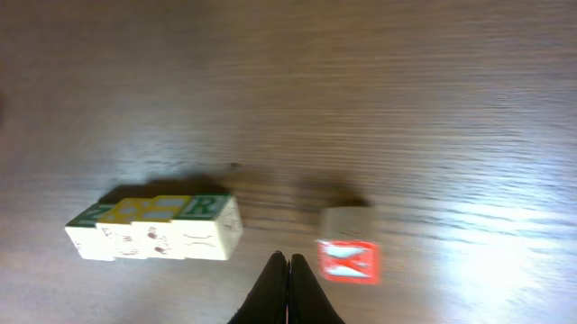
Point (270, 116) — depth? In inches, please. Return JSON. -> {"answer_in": 6.3}
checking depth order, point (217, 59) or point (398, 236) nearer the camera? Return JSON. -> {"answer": "point (217, 59)"}
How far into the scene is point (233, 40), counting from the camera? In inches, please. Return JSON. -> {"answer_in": 5.7}
